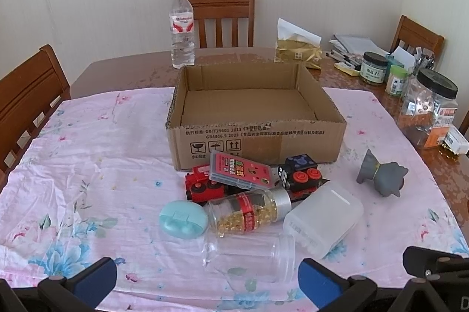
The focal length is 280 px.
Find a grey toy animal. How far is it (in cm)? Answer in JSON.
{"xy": [381, 175], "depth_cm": 34.1}
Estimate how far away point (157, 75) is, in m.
0.667
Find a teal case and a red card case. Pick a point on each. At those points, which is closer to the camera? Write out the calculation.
Teal case: pixel (183, 222), depth ≈ 32.2 cm
Red card case: pixel (241, 169), depth ≈ 36.1 cm
Compare the depths: 32.2 < 36.1
Answer: teal case
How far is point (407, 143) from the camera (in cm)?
44.2
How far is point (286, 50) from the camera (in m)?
0.658
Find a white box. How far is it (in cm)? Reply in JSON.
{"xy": [323, 224], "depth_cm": 29.0}
